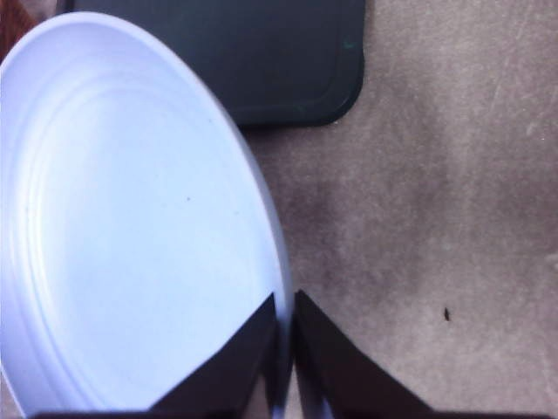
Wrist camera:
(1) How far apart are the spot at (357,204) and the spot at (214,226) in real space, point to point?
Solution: Looks like 9 centimeters.
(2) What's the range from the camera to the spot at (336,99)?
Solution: Close to 20 centimeters.
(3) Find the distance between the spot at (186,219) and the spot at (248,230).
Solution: Looks like 3 centimeters.
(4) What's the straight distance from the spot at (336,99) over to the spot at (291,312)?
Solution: Straight line: 13 centimeters.
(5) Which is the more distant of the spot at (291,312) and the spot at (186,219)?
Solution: That would be the spot at (186,219).
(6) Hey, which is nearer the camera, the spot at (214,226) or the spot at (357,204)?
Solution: The spot at (214,226) is nearer.
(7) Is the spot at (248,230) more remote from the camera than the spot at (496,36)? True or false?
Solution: false
